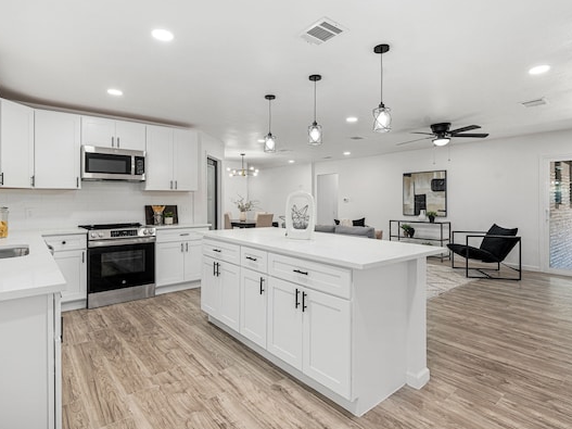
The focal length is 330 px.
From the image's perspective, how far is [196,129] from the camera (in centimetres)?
531

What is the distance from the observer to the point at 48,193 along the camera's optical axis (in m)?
4.10

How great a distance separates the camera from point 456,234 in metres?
7.05

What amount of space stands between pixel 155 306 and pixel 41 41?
2872mm

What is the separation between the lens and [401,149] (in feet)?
24.9

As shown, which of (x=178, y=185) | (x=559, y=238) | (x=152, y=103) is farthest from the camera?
(x=559, y=238)

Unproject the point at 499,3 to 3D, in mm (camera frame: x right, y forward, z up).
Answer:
(1308, 2009, 1292)

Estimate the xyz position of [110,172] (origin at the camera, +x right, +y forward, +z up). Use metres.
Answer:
(-2.26, 4.16, 0.54)

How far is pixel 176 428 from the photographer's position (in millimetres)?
1861

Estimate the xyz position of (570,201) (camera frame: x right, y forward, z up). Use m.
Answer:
(4.89, 5.73, 0.23)

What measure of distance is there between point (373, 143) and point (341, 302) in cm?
548

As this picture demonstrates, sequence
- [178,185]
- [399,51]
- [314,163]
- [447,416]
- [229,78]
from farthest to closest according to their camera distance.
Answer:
[314,163] > [178,185] > [229,78] > [399,51] > [447,416]

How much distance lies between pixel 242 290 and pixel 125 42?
7.06ft

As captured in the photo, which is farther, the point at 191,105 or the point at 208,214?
the point at 208,214

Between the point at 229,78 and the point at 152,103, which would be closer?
the point at 229,78

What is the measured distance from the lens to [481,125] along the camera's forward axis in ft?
17.1

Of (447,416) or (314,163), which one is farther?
(314,163)

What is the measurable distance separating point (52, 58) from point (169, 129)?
1.99 meters

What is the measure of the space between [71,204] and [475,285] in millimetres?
5864

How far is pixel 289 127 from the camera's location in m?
5.27

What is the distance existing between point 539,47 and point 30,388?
3.83m

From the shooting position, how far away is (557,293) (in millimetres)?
4587

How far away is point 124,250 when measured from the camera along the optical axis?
4.05 metres
